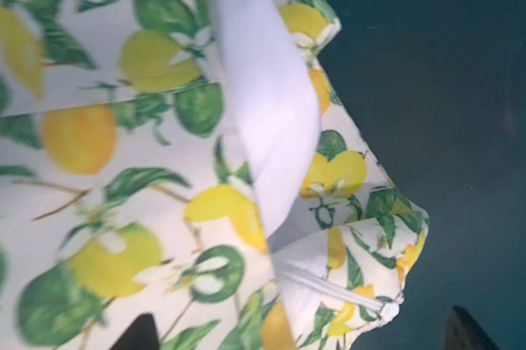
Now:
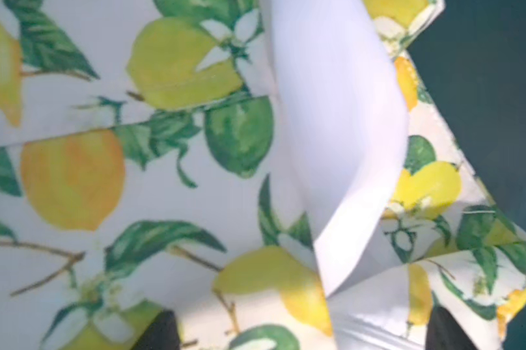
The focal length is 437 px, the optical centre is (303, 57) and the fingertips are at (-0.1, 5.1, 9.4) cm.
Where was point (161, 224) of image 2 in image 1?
[144, 169]
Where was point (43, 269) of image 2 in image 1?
[57, 201]
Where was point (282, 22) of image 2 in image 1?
[228, 33]
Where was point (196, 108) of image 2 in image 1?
[167, 92]
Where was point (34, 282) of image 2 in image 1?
[50, 211]
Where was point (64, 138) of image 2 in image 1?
[73, 109]
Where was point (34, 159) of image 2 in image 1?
[52, 123]
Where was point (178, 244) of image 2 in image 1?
[157, 183]
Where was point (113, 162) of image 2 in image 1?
[108, 127]
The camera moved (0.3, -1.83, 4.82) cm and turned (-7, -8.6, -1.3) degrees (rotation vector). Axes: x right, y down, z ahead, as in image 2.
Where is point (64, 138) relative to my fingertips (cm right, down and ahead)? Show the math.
In image 1: (73, 109)
Lens distortion: small
Without the rotation = (73, 109) rotated by (7, 8.6, 1.3) degrees = (152, 50)
Shift in x = 152 - 64 = 88 px
Pixels from centre = 152 - 303 = -151 px
Depth = (focal length * move right - pixels from centre * move ahead) / shift = (437 * 0.3 - (-151) * 4.82) / 88 = (131.1 - (-727.82)) / 88 = 858.92 / 88 = 9.8 cm
Right of the camera = (x - centre x) * depth / focal length = (64 - 303) * 9.8 / 437 = -5.4 cm
Down from the camera = (y - centre y) * depth / focal length = (138 - 57) * 9.8 / 437 = 1.8 cm
Offset = (right, down, depth) - fingertips = (-5.4, 1.8, 9.8) - (-0.1, 5.1, 9.4) = (-5.3, -3.3, 0.4) cm
Would the fingertips close on that exact spot? no
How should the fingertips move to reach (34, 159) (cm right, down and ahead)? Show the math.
In image 1: (52, 123)
Lens distortion: small
Without the rotation = (52, 123) rotated by (7, 8.6, 1.3) degrees = (134, 62)
Shift in x = 134 - 34 = 100 px
Pixels from centre = 134 - 303 = -169 px
Depth = (focal length * move right - pixels from centre * move ahead) / shift = (437 * 0.3 - (-169) * 4.82) / 100 = (131.1 - (-814.58)) / 100 = 945.68 / 100 = 9.5 cm
Right of the camera ~ -5.8 cm
Down from the camera ~ 2.0 cm
Offset = (right, down, depth) - fingertips = (-5.8, 2.0, 9.5) - (-0.1, 5.1, 9.4) = (-5.7, -3.1, 0.1) cm
Would the fingertips close on that exact spot? no
